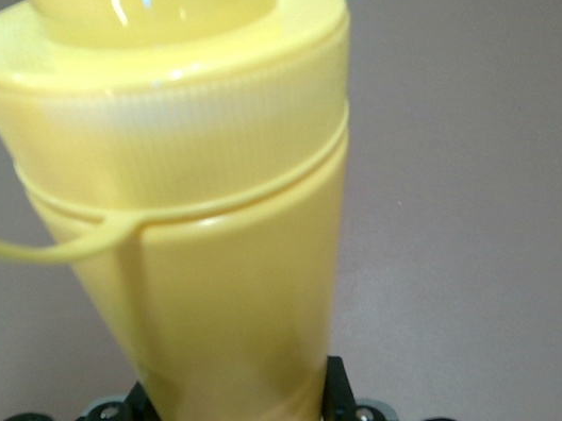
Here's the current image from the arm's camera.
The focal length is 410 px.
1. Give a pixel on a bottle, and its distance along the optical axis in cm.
[185, 257], 7.7 cm
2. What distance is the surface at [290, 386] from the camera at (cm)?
Roughly 11.5 cm.
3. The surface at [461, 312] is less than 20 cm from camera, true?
no
